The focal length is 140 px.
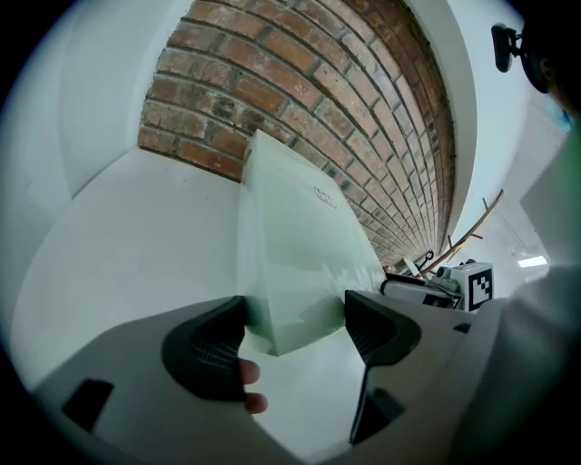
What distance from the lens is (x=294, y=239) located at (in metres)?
0.103

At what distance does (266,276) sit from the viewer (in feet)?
0.253

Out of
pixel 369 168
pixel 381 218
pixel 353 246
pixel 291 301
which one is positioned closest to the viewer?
pixel 291 301

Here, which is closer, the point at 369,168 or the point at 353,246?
the point at 353,246

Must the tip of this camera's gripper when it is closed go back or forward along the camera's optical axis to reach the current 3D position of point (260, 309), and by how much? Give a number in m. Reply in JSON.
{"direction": "back", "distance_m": 0.038}

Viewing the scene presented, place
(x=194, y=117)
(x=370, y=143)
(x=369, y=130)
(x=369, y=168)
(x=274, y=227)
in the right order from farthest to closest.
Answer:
(x=369, y=168), (x=370, y=143), (x=369, y=130), (x=194, y=117), (x=274, y=227)

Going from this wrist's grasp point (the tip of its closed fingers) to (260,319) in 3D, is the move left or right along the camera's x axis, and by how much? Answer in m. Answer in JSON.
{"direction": "left", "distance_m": 0.026}

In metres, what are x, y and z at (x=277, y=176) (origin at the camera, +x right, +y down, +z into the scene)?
(-0.013, -0.049, 0.125)

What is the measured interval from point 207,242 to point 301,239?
0.150m

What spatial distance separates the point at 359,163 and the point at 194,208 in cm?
44.2

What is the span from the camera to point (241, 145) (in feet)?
0.891

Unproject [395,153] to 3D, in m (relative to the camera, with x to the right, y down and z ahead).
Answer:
(0.352, -0.257, 0.365)

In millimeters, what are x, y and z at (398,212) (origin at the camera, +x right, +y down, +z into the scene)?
(565, -89, 621)

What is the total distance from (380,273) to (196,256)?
238 mm

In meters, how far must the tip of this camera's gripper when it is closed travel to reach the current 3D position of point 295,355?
0.125

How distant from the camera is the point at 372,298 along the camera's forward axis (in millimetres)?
71

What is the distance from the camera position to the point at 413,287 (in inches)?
5.16

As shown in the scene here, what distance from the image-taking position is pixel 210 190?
0.248 metres

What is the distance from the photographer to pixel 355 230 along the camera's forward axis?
158mm

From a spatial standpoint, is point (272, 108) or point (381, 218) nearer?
point (272, 108)

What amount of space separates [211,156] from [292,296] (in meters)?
0.335

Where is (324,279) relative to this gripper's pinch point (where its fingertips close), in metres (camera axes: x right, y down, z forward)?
(0.017, -0.015, -0.010)

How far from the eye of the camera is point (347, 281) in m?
0.110

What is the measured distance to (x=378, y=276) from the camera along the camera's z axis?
14.4 cm

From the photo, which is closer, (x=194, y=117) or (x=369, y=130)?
(x=194, y=117)

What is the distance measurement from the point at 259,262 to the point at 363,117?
0.416 meters

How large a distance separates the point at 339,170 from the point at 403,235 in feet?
2.913
